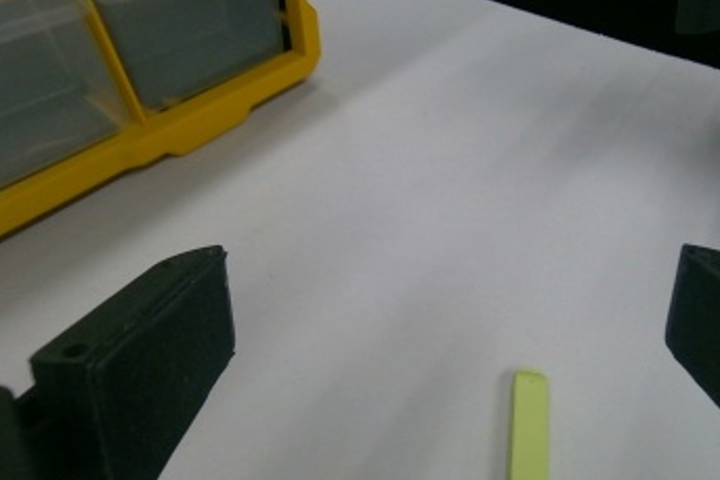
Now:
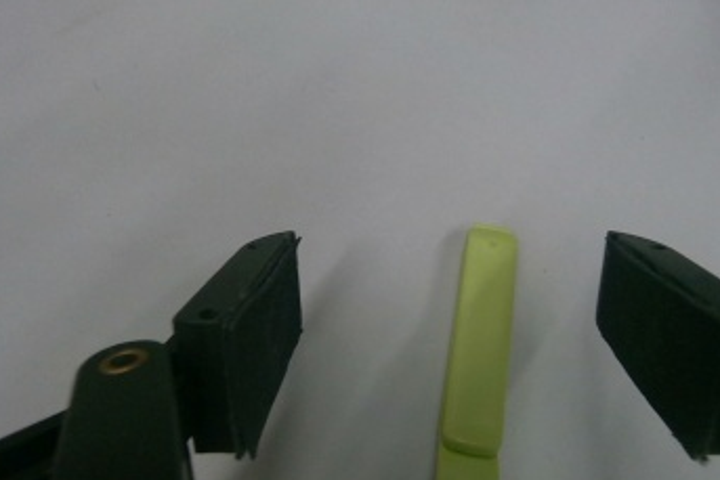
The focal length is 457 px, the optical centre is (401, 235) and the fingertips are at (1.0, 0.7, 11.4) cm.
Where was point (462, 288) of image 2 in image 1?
[514, 410]
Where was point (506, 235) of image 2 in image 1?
[542, 376]
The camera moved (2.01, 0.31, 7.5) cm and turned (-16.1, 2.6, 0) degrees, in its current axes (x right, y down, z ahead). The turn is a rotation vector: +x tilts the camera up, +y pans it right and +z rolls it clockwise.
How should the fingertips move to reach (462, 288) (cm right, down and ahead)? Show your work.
Match in image 1: (514, 410)
Lens distortion: small
Corrected for the turn = (514, 410) rotated by (16.1, -2.6, 0) degrees = (486, 273)
Disparity in x = 486 - 462 = 24 px
Pixels from centre = 486 - 401 = 85 px
Depth = (focal length * move right - pixels from centre * move ahead) / disparity = (457 * 2.01 - 85 * 7.5) / 24 = (918.57 - 637.5) / 24 = 281.07 / 24 = 11.7 cm
Right of the camera = (x - centre x) * depth / focal length = (462 - 401) * 11.7 / 457 = 1.6 cm
Down from the camera = (y - centre y) * depth / focal length = (288 - 235) * 11.7 / 457 = 1.4 cm
From the fingertips = (right, down, depth) - fingertips = (1.6, 1.4, 11.7) - (1.0, 0.7, 11.4) = (0.6, 0.7, 0.3) cm
Between the fingers? yes
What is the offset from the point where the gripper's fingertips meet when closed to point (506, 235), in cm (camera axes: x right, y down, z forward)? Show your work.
Match in image 1: (542, 376)
Lens distortion: small
Corrected for the turn = (542, 376) rotated by (16.1, -2.6, 0) degrees = (514, 242)
Disparity in x = 514 - 506 = 8 px, too small to triangulate
Estimated depth: about 12.0 cm
Right of the camera = (x - centre x) * depth / focal length = (506 - 401) * 12.0 / 457 = 2.8 cm
Down from the camera = (y - centre y) * depth / focal length = (235 - 235) * 12.0 / 457 = 0.0 cm
From the fingertips = (right, down, depth) - fingertips = (2.8, 0.0, 12.0) - (1.0, 0.7, 11.4) = (1.8, -0.7, 0.6) cm
Between the fingers? maybe
